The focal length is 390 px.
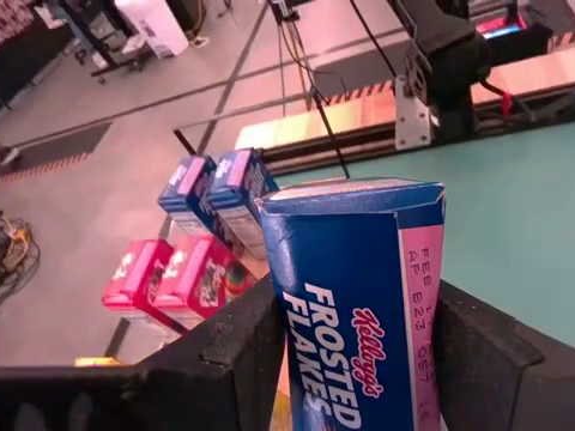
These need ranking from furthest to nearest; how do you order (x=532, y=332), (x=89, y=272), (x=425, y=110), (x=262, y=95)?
1. (x=262, y=95)
2. (x=89, y=272)
3. (x=425, y=110)
4. (x=532, y=332)

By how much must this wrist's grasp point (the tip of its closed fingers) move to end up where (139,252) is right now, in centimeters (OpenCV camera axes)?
(-16.3, 1.6, 28.5)

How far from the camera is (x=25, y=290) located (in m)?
2.322

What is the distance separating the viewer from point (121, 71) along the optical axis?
4174mm

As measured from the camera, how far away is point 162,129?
2.926m

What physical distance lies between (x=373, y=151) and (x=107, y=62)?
13.734 ft

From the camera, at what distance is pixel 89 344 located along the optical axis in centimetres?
182.8

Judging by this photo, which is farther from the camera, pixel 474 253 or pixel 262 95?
pixel 262 95

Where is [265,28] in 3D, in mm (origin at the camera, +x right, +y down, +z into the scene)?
(-189, -1632, 3403)

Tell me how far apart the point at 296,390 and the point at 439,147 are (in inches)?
20.29

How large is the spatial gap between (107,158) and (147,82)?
42.14 inches

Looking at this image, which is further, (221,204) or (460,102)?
(460,102)

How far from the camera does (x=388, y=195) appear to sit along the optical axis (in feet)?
0.247

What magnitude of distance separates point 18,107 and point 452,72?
568.1cm

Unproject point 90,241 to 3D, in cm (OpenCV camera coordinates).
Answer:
(-116.4, 15.3, 237.7)

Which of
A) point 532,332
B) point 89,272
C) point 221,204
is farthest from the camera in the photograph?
point 89,272

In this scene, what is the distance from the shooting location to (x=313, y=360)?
0.086m

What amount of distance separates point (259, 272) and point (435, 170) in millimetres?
272

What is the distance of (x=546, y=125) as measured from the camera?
0.482 m

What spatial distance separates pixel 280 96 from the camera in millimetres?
2553

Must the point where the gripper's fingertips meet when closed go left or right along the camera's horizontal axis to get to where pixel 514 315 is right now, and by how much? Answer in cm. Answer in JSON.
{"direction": "right", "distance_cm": 20.5}

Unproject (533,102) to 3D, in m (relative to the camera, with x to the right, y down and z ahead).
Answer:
(0.339, -0.156, 0.510)

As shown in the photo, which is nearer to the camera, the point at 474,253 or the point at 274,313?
the point at 274,313

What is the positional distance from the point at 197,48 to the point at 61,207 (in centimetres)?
194.4

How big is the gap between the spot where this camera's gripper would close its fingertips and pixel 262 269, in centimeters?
37.8

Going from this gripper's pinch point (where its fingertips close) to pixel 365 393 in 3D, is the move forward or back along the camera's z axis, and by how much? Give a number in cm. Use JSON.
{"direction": "back", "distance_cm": 2.6}

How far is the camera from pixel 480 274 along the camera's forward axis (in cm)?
40.2
